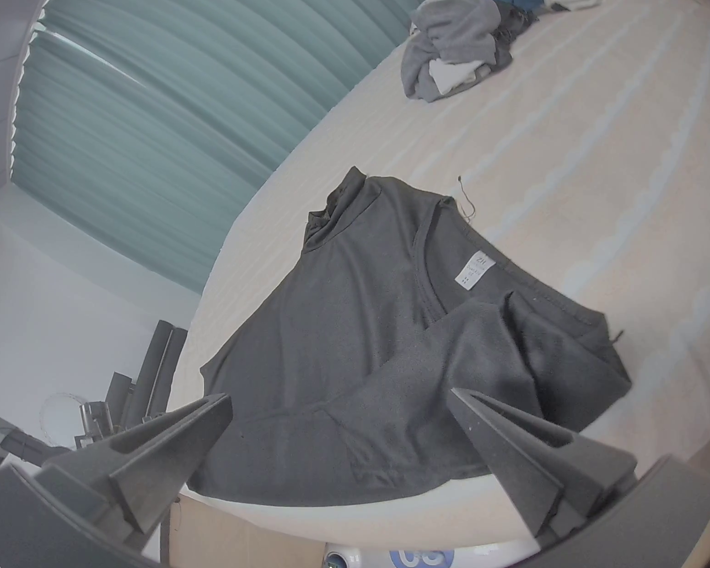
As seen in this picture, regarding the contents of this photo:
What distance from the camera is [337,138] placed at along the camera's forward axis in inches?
26.01

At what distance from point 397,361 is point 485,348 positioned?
68 millimetres

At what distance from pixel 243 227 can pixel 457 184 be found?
3.590 feet

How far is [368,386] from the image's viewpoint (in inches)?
7.43

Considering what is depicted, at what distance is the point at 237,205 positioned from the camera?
169.1 centimetres

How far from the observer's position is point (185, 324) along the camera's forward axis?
2.089 m

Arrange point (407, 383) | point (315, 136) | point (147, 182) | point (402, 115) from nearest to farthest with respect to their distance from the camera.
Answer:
point (407, 383) → point (402, 115) → point (315, 136) → point (147, 182)

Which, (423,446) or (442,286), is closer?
(423,446)

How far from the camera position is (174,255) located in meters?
1.902

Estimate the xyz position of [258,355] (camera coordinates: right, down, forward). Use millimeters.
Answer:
(-158, 120, 364)

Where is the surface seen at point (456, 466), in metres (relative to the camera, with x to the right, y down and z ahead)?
(0.063, 0.109, 0.117)

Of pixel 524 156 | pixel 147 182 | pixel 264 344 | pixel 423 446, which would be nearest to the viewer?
pixel 423 446

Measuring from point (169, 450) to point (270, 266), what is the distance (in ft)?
1.694

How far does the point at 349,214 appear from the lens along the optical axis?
36.5 centimetres

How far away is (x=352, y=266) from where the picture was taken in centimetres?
29.8

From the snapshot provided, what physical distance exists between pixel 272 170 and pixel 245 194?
297mm

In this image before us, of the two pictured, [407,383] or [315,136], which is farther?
[315,136]

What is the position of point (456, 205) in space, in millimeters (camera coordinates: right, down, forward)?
(107, -81, 231)

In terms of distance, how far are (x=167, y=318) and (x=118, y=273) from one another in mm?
690

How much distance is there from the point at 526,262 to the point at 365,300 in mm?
158

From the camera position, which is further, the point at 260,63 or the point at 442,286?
the point at 260,63

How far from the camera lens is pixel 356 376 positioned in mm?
216

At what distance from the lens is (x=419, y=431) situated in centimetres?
14.1
